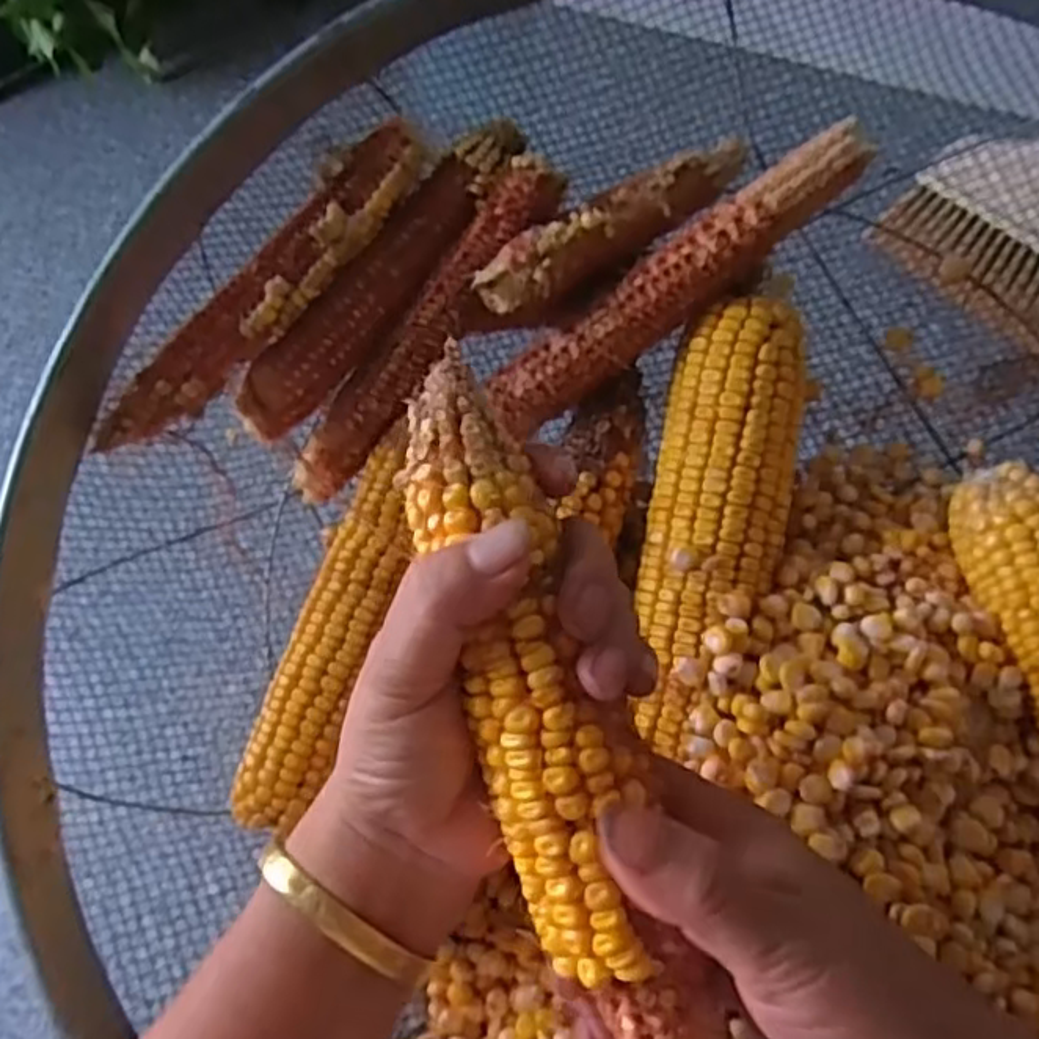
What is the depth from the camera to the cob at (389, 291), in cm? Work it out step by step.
Edge pixels: (520, 132), (249, 426)
True span parallel to the image plane ≈ 16.9 cm
Apparent span = √((520 − 249)² + (426 − 132)²) = 400 px
Focal length ≈ 910 px
Depth = focal length × true span / apparent span = 910 × 16.9 / 400 = 38.4 cm
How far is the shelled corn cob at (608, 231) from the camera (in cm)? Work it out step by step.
Edge pixels: (485, 310), (739, 139)
True span parallel to the image plane ≈ 12.6 cm
Apparent span = √((739 − 485)² + (310 − 139)²) = 306 px
Depth = focal length × true span / apparent span = 910 × 12.6 / 306 = 37.5 cm
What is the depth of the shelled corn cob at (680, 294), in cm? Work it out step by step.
Edge pixels: (500, 416), (864, 138)
True span parallel to the image plane ≈ 18.4 cm
Apparent span = √((864 − 500)² + (416 − 138)²) = 458 px
Depth = focal length × true span / apparent span = 910 × 18.4 / 458 = 36.6 cm
